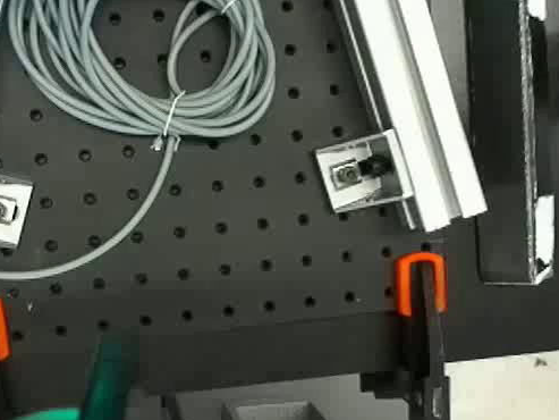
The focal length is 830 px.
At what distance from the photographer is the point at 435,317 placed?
528mm

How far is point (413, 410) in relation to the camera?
21.16 inches

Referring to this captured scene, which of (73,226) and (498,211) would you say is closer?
(73,226)

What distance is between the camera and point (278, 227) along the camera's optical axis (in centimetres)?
51.8

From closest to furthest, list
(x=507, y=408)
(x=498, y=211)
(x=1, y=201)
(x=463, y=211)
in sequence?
(x=1, y=201), (x=463, y=211), (x=498, y=211), (x=507, y=408)

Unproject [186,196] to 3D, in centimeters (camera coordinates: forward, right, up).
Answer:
(50.7, -5.7, 0.8)

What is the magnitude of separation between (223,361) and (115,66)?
19.6 centimetres

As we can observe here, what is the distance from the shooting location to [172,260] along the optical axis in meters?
0.506

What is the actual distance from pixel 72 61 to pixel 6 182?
0.261 feet

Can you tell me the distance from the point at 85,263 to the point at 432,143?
0.222 meters

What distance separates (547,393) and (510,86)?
2.926 ft

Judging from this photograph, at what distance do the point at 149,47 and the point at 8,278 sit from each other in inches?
6.34

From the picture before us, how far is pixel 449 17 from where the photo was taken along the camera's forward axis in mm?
558

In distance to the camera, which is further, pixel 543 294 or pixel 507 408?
pixel 507 408

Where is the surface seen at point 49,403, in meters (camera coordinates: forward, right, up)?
(0.503, -0.143, -0.120)

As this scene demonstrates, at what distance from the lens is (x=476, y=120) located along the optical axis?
56.1 cm

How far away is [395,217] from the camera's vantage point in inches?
21.11

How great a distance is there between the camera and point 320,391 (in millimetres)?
997

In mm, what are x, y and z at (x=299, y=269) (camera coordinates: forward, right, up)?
(523, 12, -38)

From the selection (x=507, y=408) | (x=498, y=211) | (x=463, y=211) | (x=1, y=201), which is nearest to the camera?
(x=1, y=201)

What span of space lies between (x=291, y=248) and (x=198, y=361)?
0.308 ft

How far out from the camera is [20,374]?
497 mm

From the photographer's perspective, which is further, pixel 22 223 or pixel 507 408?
pixel 507 408
